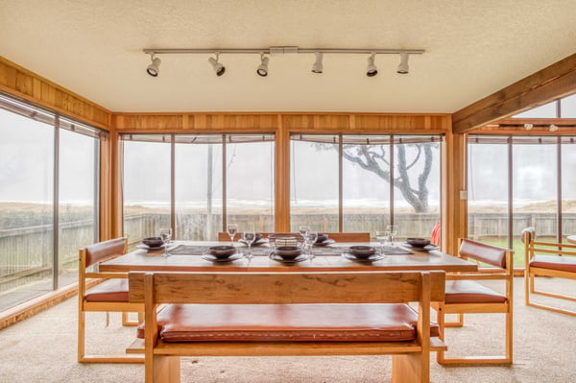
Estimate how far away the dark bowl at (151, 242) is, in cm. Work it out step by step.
Edges: (142, 243), (163, 241)
Real span: about 17.0 cm
Apparent span = sqrt((163 - 142)^2 + (243 - 241)^2) = 21 px
Focal length: about 300 px
Distance = focal length * real span / apparent span = 300 * 17.0 / 21 = 242.9 cm
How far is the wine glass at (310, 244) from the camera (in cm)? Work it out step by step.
Edges: (313, 231), (309, 258)
Real span: about 20.9 cm
Apparent span = sqrt((313 - 309)^2 + (258 - 231)^2) = 27 px
Distance = focal length * real span / apparent span = 300 * 20.9 / 27 = 232.2 cm
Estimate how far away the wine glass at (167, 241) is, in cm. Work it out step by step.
Edges: (165, 227), (167, 256)
Real span: about 20.8 cm
Apparent span = sqrt((167 - 165)^2 + (256 - 227)^2) = 29 px
Distance = focal length * real span / apparent span = 300 * 20.8 / 29 = 215.2 cm
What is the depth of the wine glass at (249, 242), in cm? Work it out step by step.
Edges: (248, 231), (248, 260)
Real span: about 21.1 cm
Apparent span = 260 - 231 = 29 px
Distance = focal length * real span / apparent span = 300 * 21.1 / 29 = 218.3 cm
